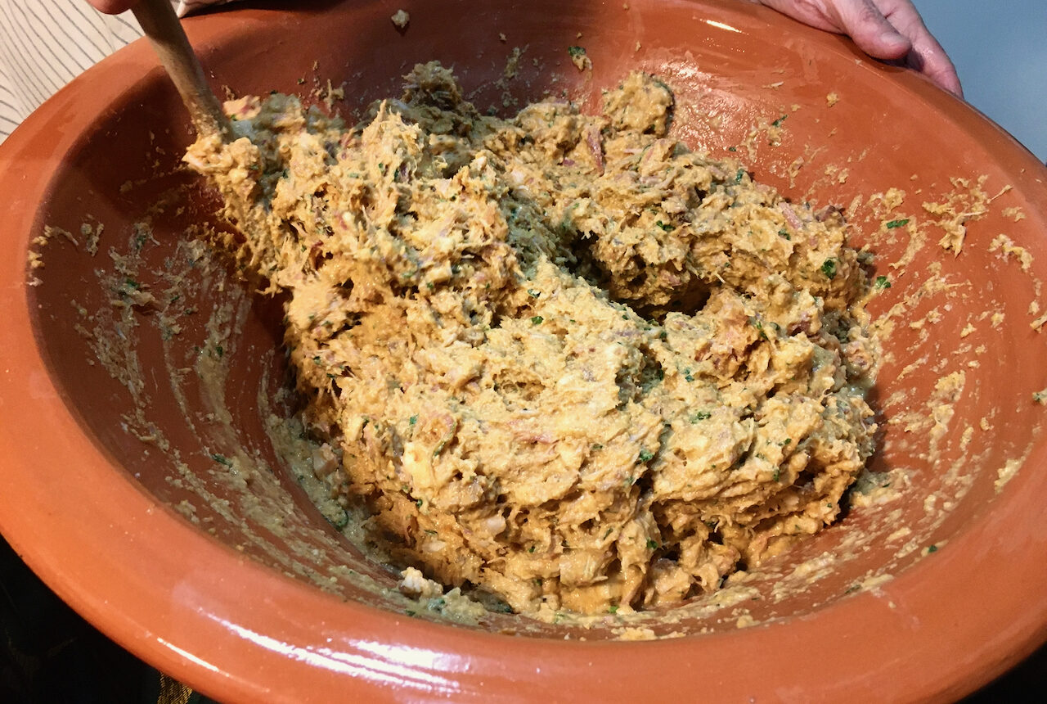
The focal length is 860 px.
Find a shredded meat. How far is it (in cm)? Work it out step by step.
Position in the image: (553, 336)
Endpoints: (191, 152), (846, 487)
Apparent size = sqrt((846 - 191)^2 + (487 - 152)^2) = 736 px
True size: about 33.0 cm
Distance from the camera = focal length * true size / apparent size = 860 * 33.0 / 736 = 38.6 cm
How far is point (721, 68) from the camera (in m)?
0.485
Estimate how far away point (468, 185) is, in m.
0.391
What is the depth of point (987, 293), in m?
0.380
